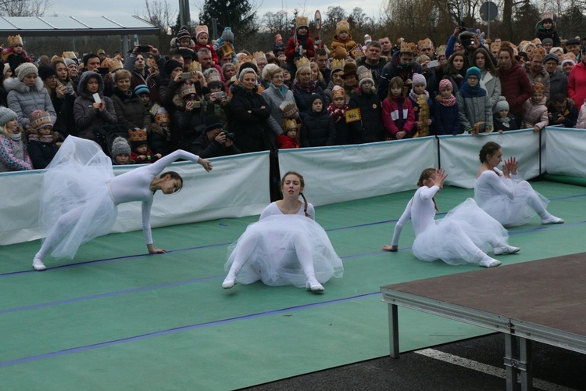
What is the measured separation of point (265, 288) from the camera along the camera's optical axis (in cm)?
863

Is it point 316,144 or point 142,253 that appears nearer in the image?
point 142,253

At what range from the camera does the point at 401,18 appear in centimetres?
4403

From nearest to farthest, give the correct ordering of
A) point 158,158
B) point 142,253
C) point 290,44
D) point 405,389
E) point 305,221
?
point 405,389, point 305,221, point 142,253, point 158,158, point 290,44

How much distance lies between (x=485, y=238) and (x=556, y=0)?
4188 centimetres

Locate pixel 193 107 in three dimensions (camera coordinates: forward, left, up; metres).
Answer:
(12.84, 1.58, 1.40)

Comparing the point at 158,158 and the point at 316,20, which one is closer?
the point at 158,158

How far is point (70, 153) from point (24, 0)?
47846mm

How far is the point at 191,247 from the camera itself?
429 inches

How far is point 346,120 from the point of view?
550 inches

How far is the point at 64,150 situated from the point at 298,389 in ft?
18.4

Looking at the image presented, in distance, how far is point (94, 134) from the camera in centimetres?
1231

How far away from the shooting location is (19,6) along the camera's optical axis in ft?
184

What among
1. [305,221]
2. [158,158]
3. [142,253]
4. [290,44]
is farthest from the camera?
[290,44]

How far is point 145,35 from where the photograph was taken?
28.5 metres

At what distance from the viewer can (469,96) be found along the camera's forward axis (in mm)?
14820

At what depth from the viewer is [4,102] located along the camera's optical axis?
41.2ft

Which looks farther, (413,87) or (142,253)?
(413,87)

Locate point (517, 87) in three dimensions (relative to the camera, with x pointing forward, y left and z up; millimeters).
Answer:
(15609, -4346, 2079)

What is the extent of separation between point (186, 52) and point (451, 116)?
4.93 meters

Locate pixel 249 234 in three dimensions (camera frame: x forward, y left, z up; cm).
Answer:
(853, 46, -41)

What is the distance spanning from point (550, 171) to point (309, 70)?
5187 mm

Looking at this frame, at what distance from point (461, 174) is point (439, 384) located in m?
9.51
